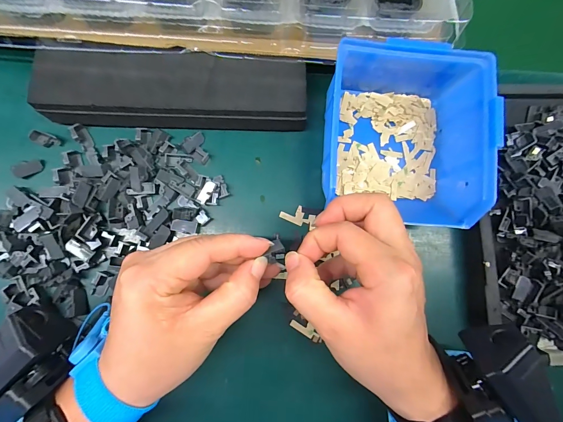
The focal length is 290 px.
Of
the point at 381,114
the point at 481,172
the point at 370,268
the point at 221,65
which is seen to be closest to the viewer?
the point at 370,268

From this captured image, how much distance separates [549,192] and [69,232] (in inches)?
15.84

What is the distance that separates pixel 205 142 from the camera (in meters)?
0.265

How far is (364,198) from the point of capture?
0.181m

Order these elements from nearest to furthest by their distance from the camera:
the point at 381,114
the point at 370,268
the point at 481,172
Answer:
the point at 370,268 → the point at 481,172 → the point at 381,114

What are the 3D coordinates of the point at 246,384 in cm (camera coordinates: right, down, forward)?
(-3.0, 14.8, 24.9)

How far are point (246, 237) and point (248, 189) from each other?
0.098 meters

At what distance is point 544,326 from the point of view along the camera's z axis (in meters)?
0.254

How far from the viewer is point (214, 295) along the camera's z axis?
168mm

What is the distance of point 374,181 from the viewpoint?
263 millimetres

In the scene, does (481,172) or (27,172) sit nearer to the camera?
(481,172)

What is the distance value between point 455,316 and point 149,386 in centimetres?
25.8

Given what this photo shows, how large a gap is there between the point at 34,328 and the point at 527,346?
10.53 inches

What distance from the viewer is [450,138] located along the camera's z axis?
0.259 metres

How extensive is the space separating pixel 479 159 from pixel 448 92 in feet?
0.248

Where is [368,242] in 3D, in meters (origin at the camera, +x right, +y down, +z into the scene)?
(0.049, 0.018, 0.164)

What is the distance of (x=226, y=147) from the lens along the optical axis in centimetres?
26.7

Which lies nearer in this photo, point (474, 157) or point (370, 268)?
point (370, 268)

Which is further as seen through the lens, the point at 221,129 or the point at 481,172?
the point at 221,129

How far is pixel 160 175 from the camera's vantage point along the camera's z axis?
25.2 cm

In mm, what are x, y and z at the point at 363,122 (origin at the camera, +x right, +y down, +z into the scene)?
(76, -82, 270)

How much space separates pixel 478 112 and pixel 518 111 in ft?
0.293

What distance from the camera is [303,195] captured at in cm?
26.5
